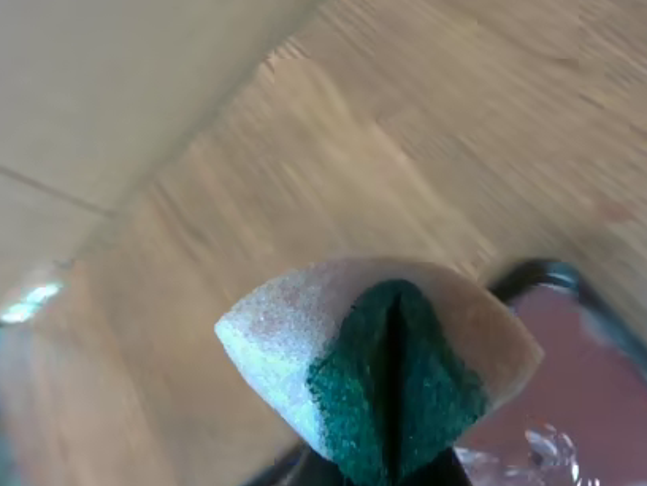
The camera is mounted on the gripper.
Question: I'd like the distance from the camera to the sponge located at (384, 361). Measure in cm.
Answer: 7.2 cm

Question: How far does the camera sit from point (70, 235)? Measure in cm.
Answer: 49.8 cm

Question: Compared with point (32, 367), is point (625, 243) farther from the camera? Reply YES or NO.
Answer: NO

